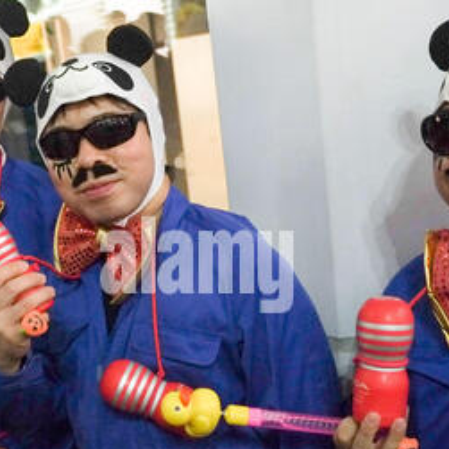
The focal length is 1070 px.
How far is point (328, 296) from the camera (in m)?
1.463
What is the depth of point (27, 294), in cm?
127.7
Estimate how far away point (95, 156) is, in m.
1.299
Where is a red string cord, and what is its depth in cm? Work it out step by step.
Position in the image: (154, 319)
Opposite edges: (152, 247), (160, 378)
Span in the image = sqrt((160 - 152)^2 + (378 - 247)^2) = 131 px
Actual span: about 16.2 cm
Distance from the camera = focal length * actual span / span in the image = 1070 * 16.2 / 131 = 132.3 cm
